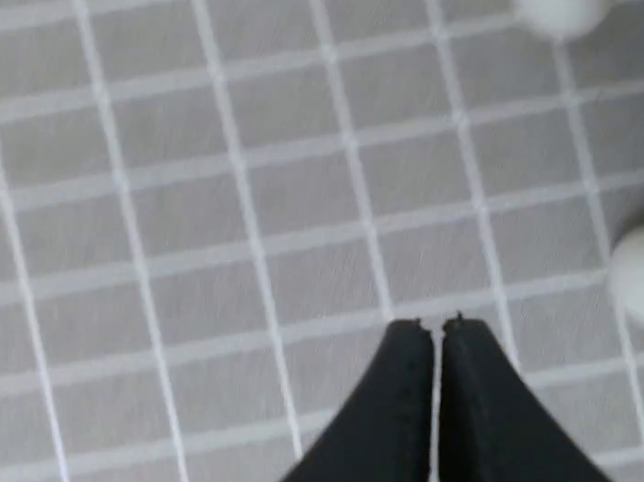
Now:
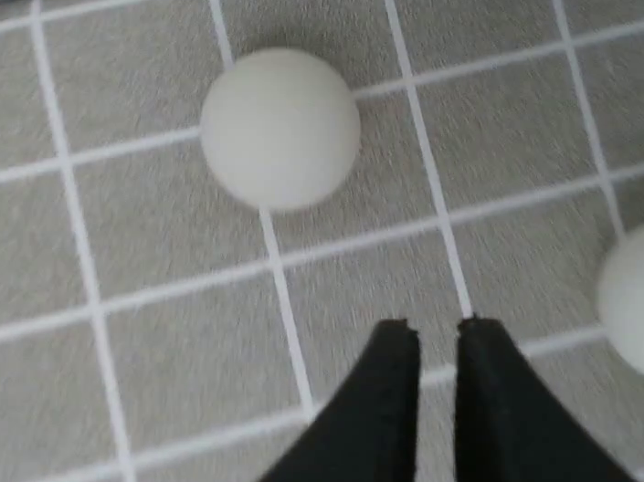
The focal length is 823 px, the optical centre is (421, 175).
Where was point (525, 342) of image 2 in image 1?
[474, 15]
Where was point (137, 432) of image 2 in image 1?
[217, 59]
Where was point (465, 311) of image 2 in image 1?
out of view
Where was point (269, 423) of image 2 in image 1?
[301, 58]
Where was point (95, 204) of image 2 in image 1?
out of view
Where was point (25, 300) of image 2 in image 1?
out of view
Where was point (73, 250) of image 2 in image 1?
out of view
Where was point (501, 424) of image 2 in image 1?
on the gripper
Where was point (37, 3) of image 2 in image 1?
out of view
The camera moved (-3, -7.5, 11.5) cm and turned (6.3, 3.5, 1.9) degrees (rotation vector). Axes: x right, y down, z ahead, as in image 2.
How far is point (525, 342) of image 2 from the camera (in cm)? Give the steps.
In image 1: (474, 15)
Lens distortion: small
Corrected for the turn = (474, 15) rotated by (-6.3, -3.5, -1.9) degrees = (419, 107)
Disparity in y = 107 - 342 = -235 px
Pixels from centre = 107 - 175 = -68 px
Depth = (focal length × move down - pixels from centre × move ahead) / disparity = (823 × (-7.5) - (-68) × 11.5) / (-235) = (-6172.5 - (-782)) / (-235) = -5390.5 / (-235) = 22.9 cm
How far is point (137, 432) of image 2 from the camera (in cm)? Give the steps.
In image 1: (217, 59)
Lens distortion: small
Corrected for the turn = (217, 59) rotated by (-6.3, -3.5, -1.9) degrees = (163, 157)
Disparity in y = 157 - 432 = -275 px
Pixels from centre = 157 - 175 = -18 px
Depth = (focal length × move down - pixels from centre × move ahead) / disparity = (823 × (-7.5) - (-18) × 11.5) / (-275) = (-6172.5 - (-207)) / (-275) = -5965.5 / (-275) = 21.7 cm
